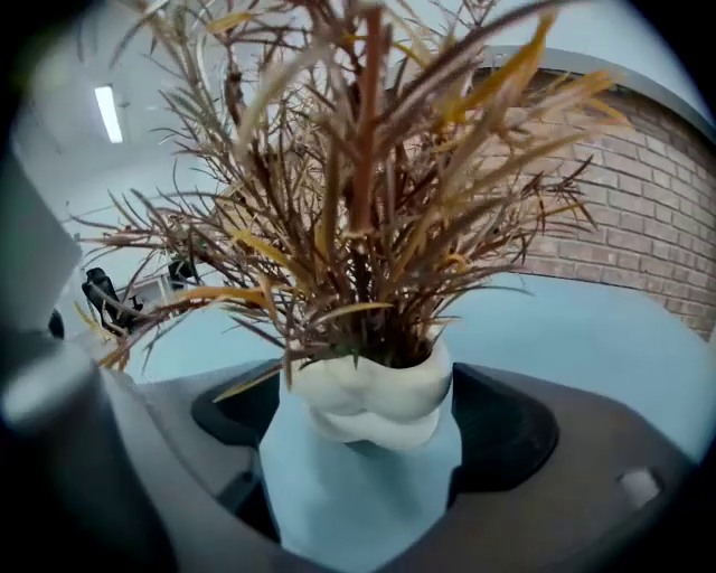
How much distance lies between the spot at pixel [464, 315] and the spot at pixel [288, 425], point to point in centimeters? No need to be exact. Tell me briefly. -> Roughly 26 cm.
How far does the camera sit from the spot at pixel [270, 353] in centimeters? No need to be exact. Tell me briefly. -> Maybe 19 cm.
What distance separates the spot at pixel [241, 329] from the camera in centimeters? No need to be exact. Answer in a sentence. -> The depth is 25 cm.
